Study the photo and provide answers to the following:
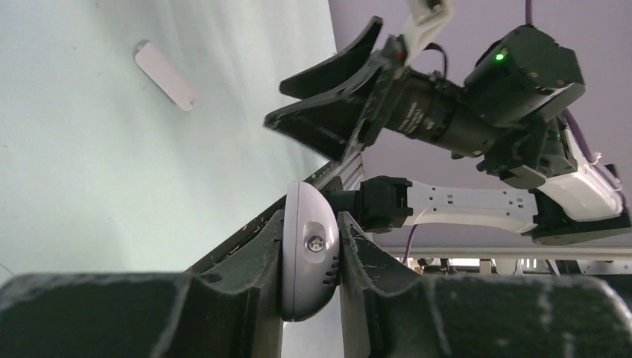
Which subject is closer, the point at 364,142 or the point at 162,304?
the point at 162,304

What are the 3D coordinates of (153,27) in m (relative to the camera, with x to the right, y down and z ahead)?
(-0.142, -0.131, 0.273)

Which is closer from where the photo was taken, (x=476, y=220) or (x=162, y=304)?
(x=162, y=304)

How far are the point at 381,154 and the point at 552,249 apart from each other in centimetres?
47.4

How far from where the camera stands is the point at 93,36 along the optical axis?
226mm

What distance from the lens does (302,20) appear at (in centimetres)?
56.5

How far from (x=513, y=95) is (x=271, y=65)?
1.061ft

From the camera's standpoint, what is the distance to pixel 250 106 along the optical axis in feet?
1.31

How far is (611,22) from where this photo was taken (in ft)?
1.91

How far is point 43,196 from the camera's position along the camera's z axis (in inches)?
7.54

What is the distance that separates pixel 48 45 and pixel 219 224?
198 millimetres

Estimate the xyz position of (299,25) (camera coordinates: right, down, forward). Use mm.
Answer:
(-32, -267, 554)

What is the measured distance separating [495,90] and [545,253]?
736 mm

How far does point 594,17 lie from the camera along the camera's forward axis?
587 mm

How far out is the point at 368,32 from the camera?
0.30m

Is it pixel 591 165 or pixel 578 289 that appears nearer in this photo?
pixel 578 289

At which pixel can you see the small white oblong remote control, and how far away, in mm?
(165,75), 280 mm

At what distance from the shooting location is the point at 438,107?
273 mm
